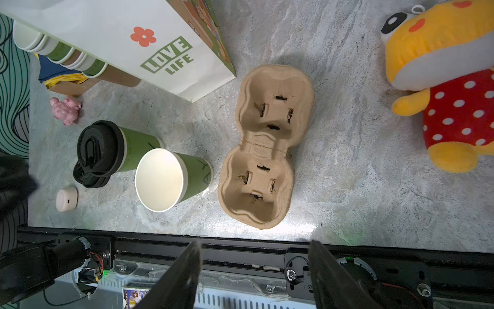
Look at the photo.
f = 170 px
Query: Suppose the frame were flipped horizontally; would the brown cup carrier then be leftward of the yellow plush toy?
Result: no
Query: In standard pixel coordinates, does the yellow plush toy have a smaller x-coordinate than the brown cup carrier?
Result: no
